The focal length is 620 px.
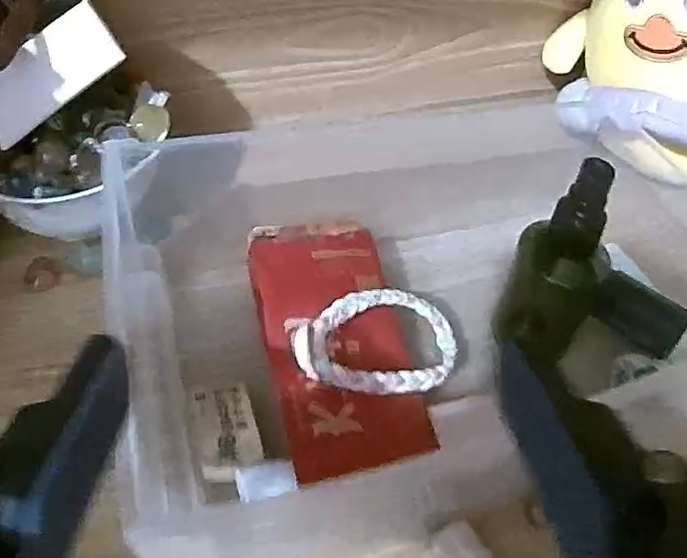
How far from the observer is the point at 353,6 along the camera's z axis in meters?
0.346

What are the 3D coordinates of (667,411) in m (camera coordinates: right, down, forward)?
(0.127, 0.056, 0.215)

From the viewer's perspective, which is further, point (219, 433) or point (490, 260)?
point (490, 260)

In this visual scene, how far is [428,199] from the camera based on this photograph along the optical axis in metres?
0.310

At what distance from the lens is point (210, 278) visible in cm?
29.0

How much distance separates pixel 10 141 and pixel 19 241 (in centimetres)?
7.0

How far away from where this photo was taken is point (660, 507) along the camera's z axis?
0.232ft

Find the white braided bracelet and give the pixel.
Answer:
[375,340]

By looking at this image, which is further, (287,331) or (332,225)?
(332,225)

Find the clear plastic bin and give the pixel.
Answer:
[157, 340]

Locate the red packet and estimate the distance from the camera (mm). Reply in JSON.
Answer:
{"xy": [316, 278], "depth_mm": 259}

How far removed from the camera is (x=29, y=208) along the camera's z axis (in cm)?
24.8

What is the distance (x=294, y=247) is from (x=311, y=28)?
0.158 meters

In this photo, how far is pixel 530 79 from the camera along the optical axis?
43.5 centimetres

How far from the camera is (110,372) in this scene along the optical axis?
0.103m

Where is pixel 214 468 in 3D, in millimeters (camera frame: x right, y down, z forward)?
(-45, 69, 210)

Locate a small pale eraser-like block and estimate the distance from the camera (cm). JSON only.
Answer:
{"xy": [228, 424], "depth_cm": 22.2}

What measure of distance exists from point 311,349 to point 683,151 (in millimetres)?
252

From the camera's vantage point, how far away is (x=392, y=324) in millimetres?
254

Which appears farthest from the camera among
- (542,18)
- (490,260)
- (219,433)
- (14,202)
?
(542,18)

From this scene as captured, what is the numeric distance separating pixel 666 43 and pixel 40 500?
0.371 m
